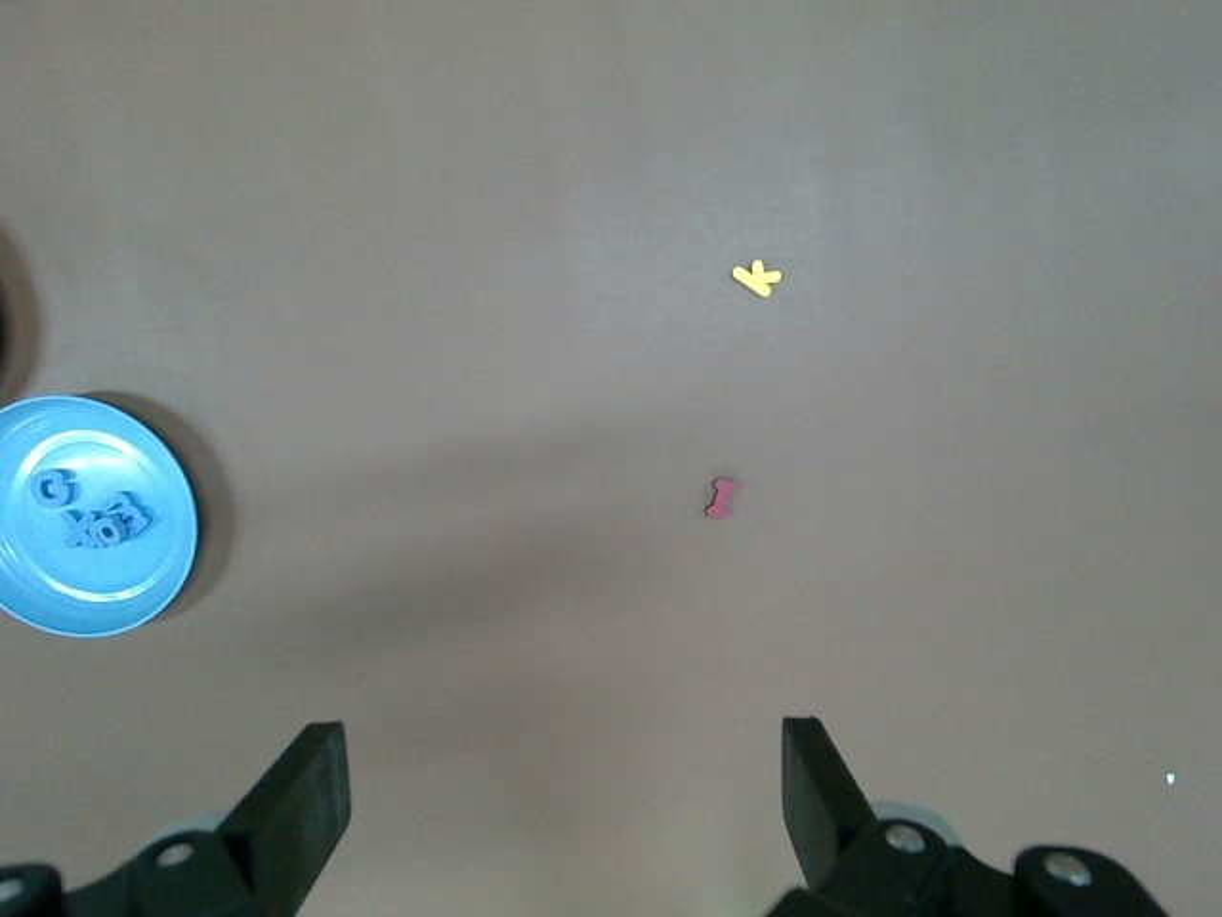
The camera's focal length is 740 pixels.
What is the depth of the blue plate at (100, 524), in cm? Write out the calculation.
Physical size ≈ 19.2 cm
Opposite edges: (99, 404), (99, 635)
Size in pixels = 635 − 404 = 231 px
Distance from the camera = focal length × physical size ÷ size in pixels = 740 × 19.2 ÷ 231 = 61.5 cm
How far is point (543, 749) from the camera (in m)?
0.640
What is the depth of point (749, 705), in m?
0.631
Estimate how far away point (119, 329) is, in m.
0.585
